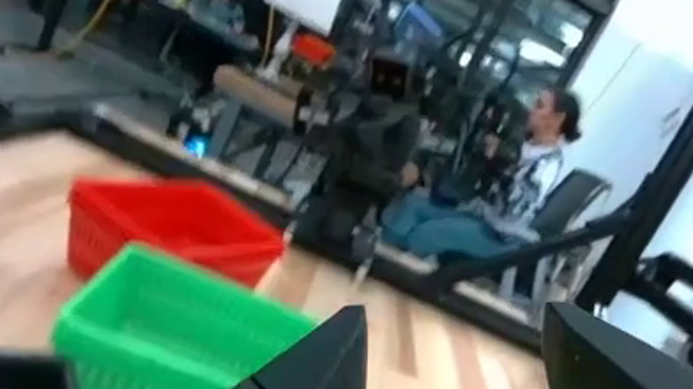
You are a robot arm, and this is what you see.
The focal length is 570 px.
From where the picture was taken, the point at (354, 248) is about 77.3 cm away.
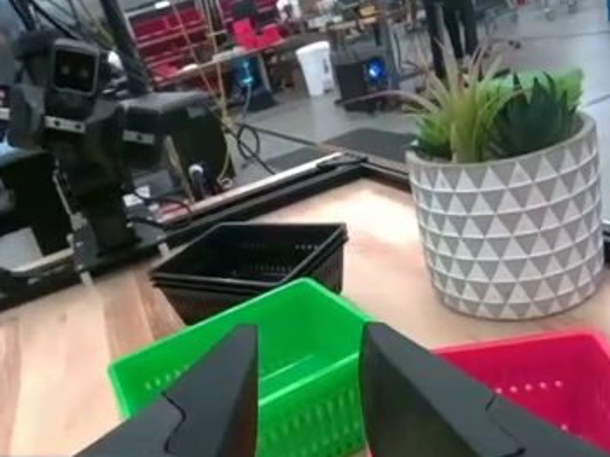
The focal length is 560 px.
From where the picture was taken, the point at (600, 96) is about 382.8 cm away.
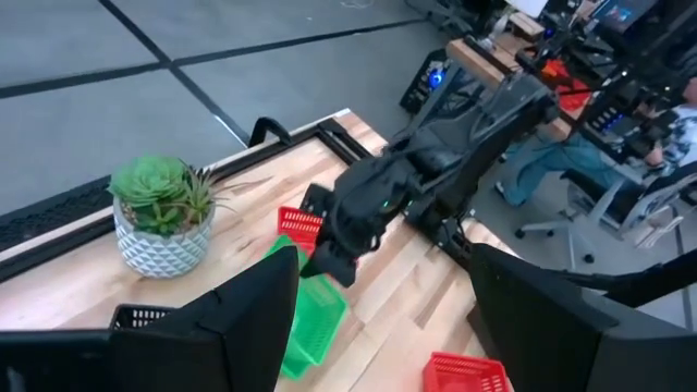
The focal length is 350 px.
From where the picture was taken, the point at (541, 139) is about 202.8 cm away.
